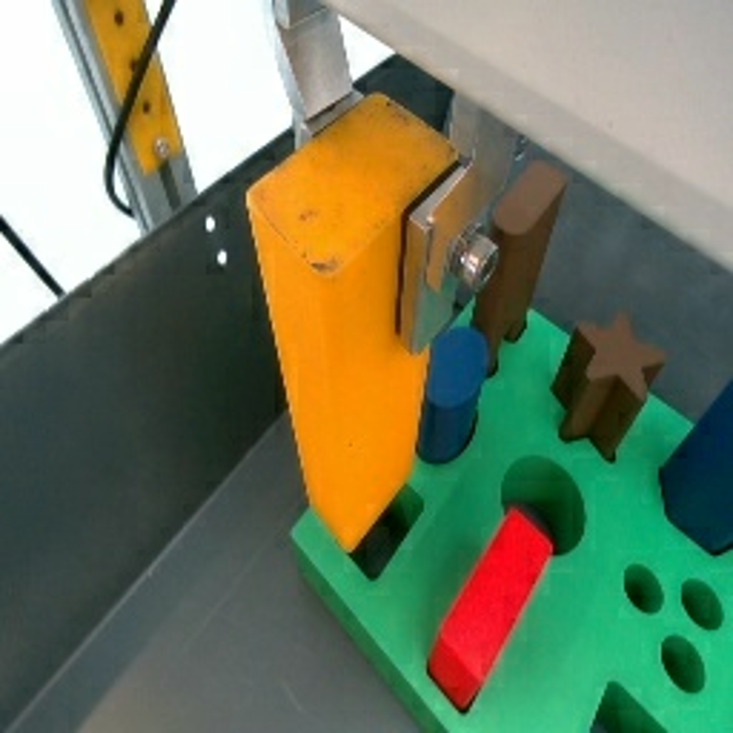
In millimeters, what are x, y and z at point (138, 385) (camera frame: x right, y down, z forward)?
(-138, 9, 279)

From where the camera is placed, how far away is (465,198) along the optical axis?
0.11 meters

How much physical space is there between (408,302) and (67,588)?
10.71 inches

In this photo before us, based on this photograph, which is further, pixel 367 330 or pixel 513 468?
pixel 513 468

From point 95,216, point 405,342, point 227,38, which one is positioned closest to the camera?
point 405,342

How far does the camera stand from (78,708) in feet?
0.91

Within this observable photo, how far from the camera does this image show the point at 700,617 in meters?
0.27

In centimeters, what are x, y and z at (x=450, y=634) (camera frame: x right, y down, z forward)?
(4.2, 9.1, 20.0)

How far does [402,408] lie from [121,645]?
24.0cm

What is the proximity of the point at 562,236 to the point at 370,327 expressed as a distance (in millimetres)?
309

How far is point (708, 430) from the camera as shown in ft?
0.81

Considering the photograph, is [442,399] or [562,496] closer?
[442,399]

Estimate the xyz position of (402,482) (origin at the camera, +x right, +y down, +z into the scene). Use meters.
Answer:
(0.024, 0.048, 0.245)

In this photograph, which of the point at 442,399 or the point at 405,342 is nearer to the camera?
the point at 405,342

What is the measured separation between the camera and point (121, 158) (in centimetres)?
30.5

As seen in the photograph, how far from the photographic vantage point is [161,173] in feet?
1.02

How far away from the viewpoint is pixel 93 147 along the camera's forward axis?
0.30m

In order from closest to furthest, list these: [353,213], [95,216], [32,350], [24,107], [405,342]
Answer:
[353,213] → [405,342] → [32,350] → [24,107] → [95,216]

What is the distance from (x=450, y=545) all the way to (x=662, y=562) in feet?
0.41

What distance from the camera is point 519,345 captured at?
0.35m

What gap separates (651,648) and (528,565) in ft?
0.31

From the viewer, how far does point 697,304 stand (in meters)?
0.34

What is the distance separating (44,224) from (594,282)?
1.353 ft
